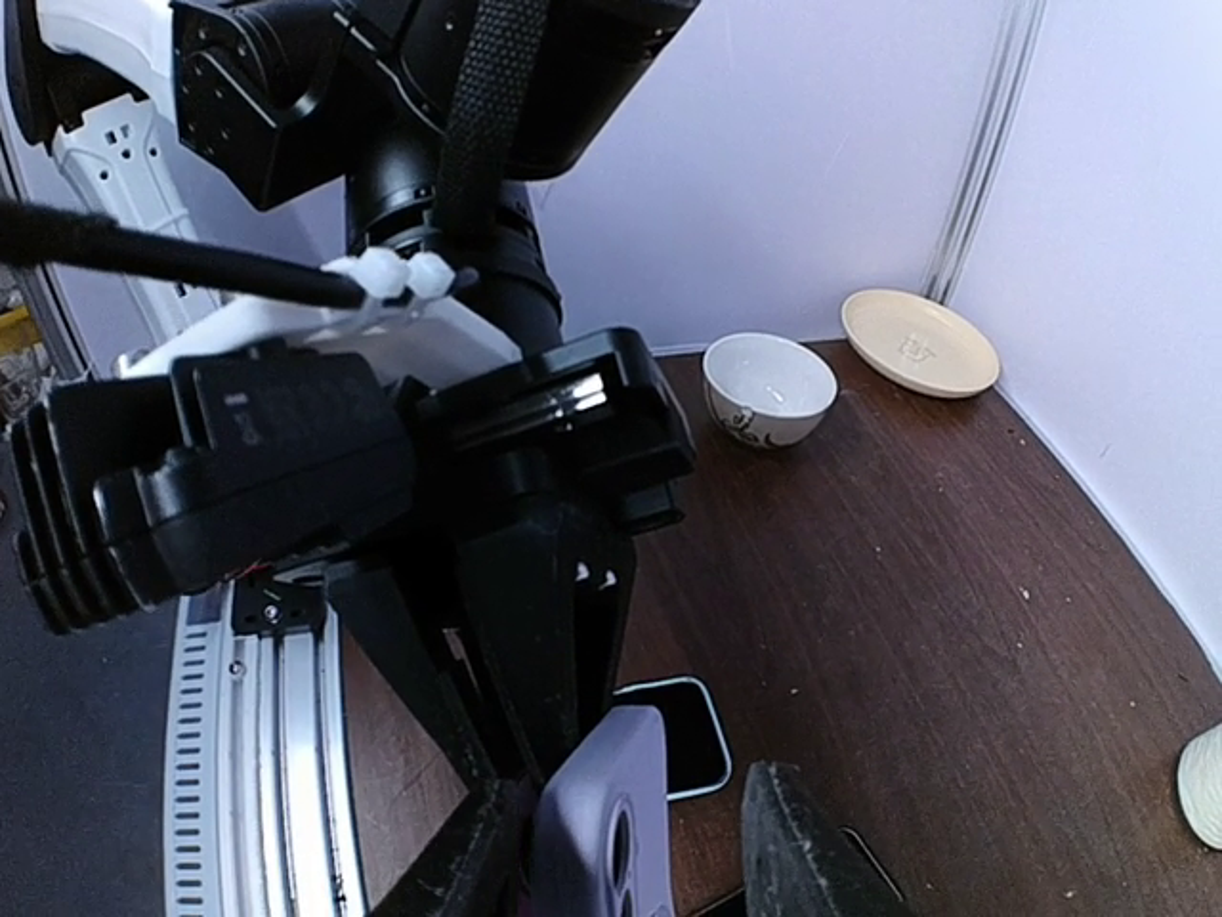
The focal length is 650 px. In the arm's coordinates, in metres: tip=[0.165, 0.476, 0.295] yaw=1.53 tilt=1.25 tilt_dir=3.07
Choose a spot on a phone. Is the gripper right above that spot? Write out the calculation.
Phone: pixel (697, 749)
Going straight down, the gripper lands at: (628, 810)
Offset right in the picture ≈ 0.061 m
Offset up in the picture ≈ 0.116 m
Picture right, in the arm's axes = (cos(yaw), sin(yaw)) = (cos(1.53), sin(1.53)) = (0.041, 0.999)
Picture up, in the arm's axes = (-sin(yaw), cos(yaw)) = (-0.999, 0.041)
Move = offset right * picture right + offset up * picture up = 0.061 * (0.041, 0.999) + 0.116 * (-0.999, 0.041) = (-0.113, 0.066) m
New position = tip + move = (0.165, 0.476) + (-0.113, 0.066) = (0.052, 0.542) m
Length of the move = sqrt((-0.113)^2 + 0.066^2) = 0.131 m
Lined up (within 0.02 m)? 0.131 >= 0.02, so no
